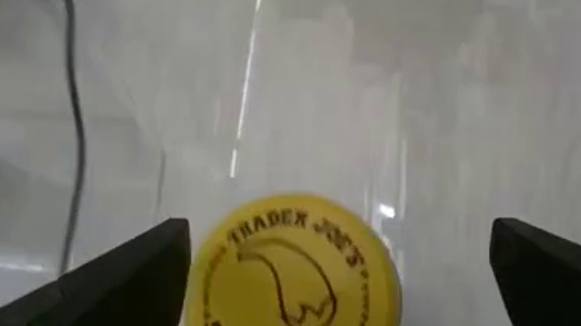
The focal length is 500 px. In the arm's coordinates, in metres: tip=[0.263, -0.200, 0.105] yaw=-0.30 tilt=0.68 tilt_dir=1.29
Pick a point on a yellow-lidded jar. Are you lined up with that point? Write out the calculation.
Yellow-lidded jar: pixel (297, 305)
Where the gripper would land if lowered vertically: (343, 239)
Offset right in the image ≈ -0.010 m
Offset up in the image ≈ -0.014 m
Image right, in the arm's axes = (cos(yaw), sin(yaw)) = (cos(-0.30), sin(-0.30)) = (0.955, -0.296)
Image up, in the arm's axes = (-sin(yaw), cos(yaw)) = (0.296, 0.955)
Move = offset right × image right + offset up × image up = -0.010 × (0.955, -0.296) + (-0.014) × (0.296, 0.955) = (-0.014, -0.010) m
Target = tip + move = (0.263, -0.200) + (-0.014, -0.010) = (0.249, -0.210) m
Distance to move = √((-0.014)² + (-0.010)²) = 0.017 m
Lined up (within 0.02 m)? 0.017 < 0.02, so yes
